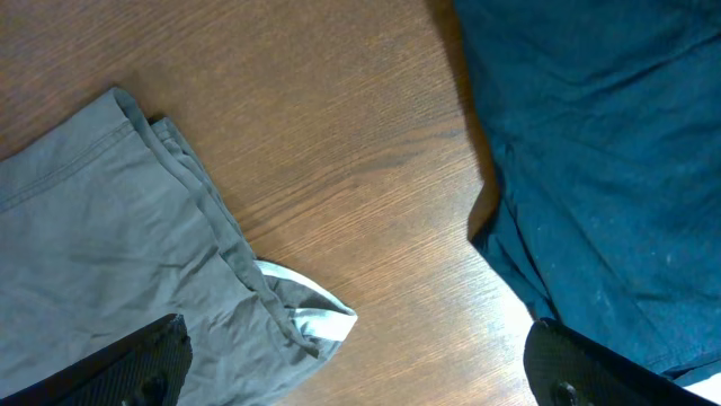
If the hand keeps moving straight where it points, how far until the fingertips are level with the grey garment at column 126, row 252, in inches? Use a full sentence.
Along where the gripper points, the separation between its tips and the grey garment at column 126, row 252 is 8.2 in.
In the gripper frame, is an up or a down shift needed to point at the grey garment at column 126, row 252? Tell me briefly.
It's down.
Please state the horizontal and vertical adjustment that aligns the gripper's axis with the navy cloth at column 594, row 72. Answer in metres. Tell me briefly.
You'd move 0.172 m to the right and 0.047 m up.
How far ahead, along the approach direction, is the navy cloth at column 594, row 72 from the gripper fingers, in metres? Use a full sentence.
Depth-wise, along the approach, the navy cloth at column 594, row 72 lies in front of the fingers by 0.209 m.
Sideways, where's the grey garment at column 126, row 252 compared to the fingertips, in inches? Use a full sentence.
To be in line with the grey garment at column 126, row 252, the fingertips should slide 8.3 in to the left.
